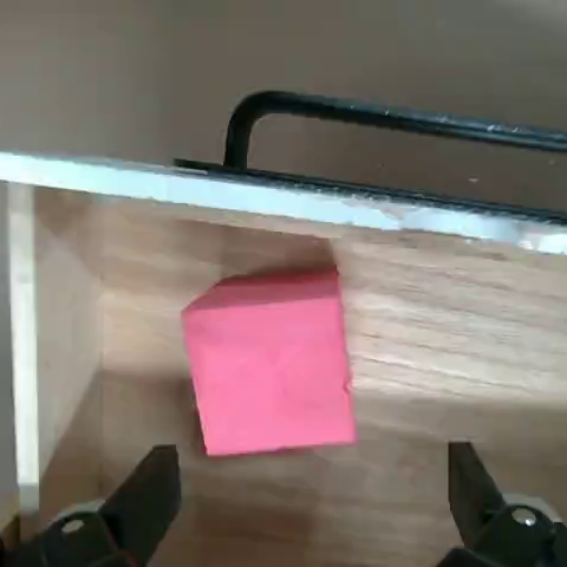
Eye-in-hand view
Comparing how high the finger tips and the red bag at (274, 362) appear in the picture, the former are lower.
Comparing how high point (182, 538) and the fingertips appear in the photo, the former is lower.
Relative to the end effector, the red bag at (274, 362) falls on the left.
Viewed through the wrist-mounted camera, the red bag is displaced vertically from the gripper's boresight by 1 inch up.
